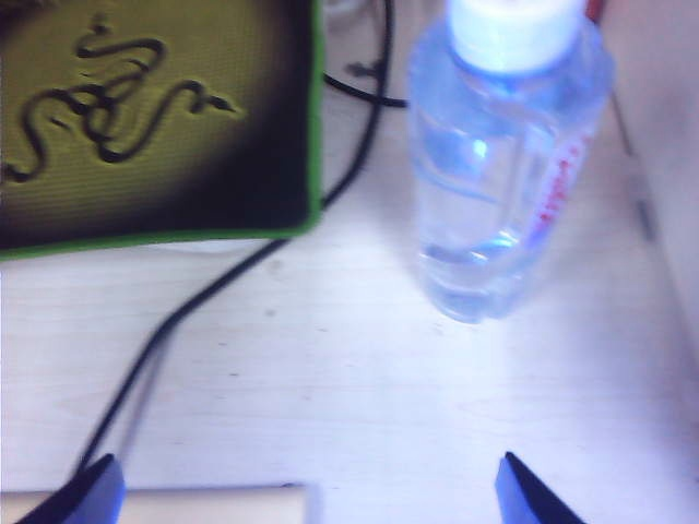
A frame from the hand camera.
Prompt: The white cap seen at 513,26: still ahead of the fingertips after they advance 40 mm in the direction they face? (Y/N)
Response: Y

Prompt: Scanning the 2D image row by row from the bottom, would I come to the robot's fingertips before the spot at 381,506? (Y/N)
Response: N

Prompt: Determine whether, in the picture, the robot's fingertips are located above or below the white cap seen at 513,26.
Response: below

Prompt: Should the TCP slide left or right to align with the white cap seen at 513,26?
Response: right

